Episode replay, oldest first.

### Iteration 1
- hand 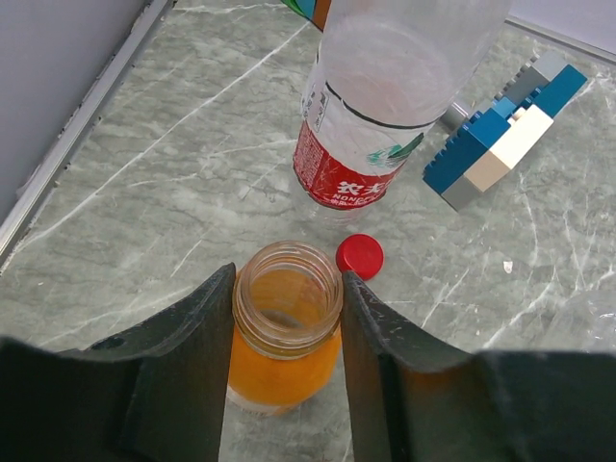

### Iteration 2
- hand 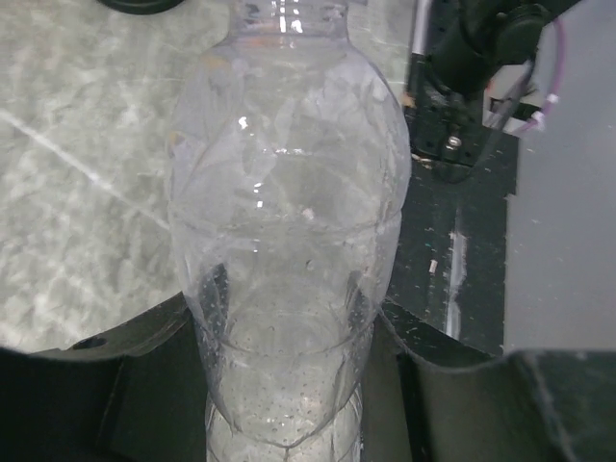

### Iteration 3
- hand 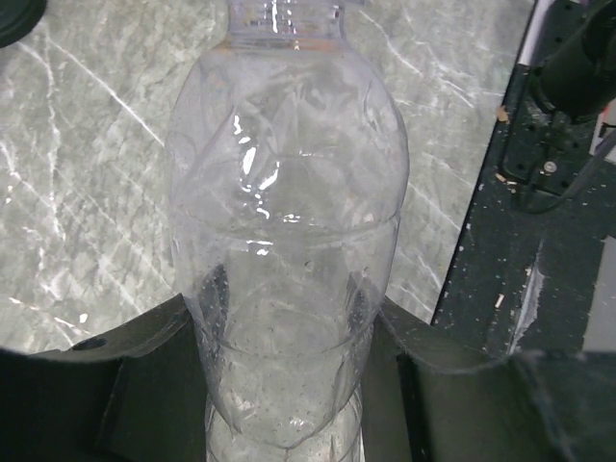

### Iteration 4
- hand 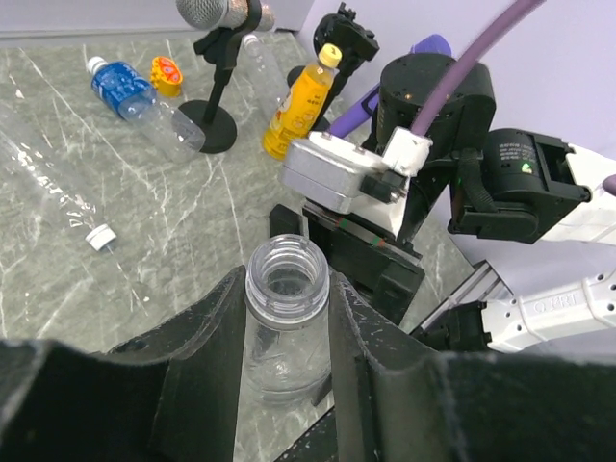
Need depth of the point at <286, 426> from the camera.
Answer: The depth of the point at <286, 426> is 48.2 centimetres.
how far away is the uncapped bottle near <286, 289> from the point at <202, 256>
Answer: The point at <202, 256> and the uncapped bottle near <286, 289> sit about 41.6 centimetres from each other.
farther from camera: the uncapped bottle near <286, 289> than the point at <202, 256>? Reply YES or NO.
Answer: NO
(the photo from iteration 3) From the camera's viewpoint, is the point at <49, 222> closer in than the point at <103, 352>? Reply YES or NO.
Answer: NO
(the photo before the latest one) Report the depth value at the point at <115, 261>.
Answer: The camera is separated from the point at <115, 261> by 30.2 centimetres.
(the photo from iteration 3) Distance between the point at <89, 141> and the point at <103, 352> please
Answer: The point at <89, 141> and the point at <103, 352> are 31.4 centimetres apart.
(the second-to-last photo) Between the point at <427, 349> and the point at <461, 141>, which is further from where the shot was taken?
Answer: Out of the point at <461, 141> and the point at <427, 349>, the one further from the camera is the point at <461, 141>.
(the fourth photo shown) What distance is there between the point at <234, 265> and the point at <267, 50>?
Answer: The 3D distance between the point at <234, 265> and the point at <267, 50> comes to 46.8 centimetres.
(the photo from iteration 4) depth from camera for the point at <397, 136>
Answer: Along the camera's viewing axis, the point at <397, 136> is 18.6 centimetres out.
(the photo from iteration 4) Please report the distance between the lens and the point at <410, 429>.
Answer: From where the picture was taken, the point at <410, 429> is about 4.7 centimetres away.
